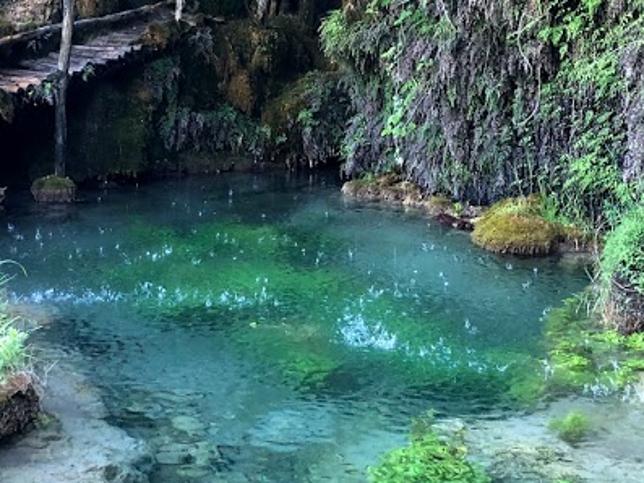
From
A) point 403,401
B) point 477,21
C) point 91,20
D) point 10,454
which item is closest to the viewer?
point 10,454

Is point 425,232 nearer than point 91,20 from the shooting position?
Yes

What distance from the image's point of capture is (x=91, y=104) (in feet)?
40.4

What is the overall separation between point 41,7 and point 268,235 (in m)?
4.53

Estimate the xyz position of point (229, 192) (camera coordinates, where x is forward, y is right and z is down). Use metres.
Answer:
(11.85, -1.15, -0.63)

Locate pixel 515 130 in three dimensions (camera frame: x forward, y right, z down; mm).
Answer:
(9644, 1995, -1151)

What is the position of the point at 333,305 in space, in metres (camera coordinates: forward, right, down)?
(7.54, 0.09, 0.49)

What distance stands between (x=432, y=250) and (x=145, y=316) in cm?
319

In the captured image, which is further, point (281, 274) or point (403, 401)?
point (281, 274)

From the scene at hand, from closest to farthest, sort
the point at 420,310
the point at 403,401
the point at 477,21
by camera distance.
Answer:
the point at 403,401
the point at 420,310
the point at 477,21

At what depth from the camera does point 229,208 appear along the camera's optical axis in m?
10.9

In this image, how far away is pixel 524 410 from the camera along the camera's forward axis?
5614 millimetres

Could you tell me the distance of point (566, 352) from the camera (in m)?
6.40

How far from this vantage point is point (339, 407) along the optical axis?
5.67 metres

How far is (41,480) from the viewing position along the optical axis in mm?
4538

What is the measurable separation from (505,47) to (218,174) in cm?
495

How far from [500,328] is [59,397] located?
3177 mm

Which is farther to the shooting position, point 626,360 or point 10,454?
point 626,360

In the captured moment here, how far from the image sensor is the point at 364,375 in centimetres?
619

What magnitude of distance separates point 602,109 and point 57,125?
6505mm

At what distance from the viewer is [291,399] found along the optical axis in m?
5.76

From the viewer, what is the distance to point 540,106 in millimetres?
9260

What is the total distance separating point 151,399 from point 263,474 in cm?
111
